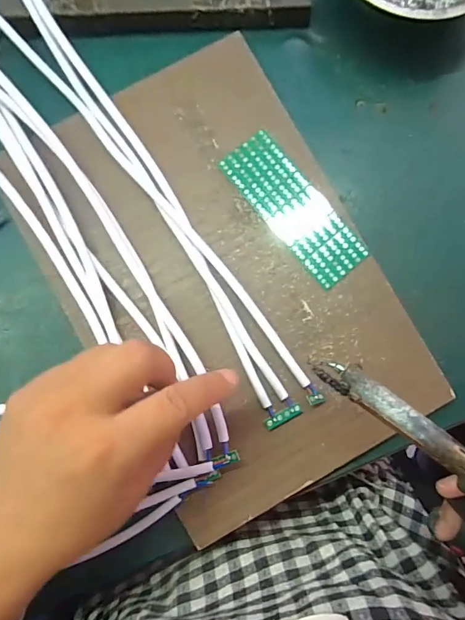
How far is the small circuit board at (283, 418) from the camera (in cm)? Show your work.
Opposite edges: (265, 427), (300, 406)
Physical size ~ 2.7 cm
Apparent size = sqrt((300 - 265)**2 + (427 - 406)**2) = 41 px
Focal length ~ 410 px
Depth = focal length * physical size / apparent size = 410 * 2.7 / 41 = 27.0 cm
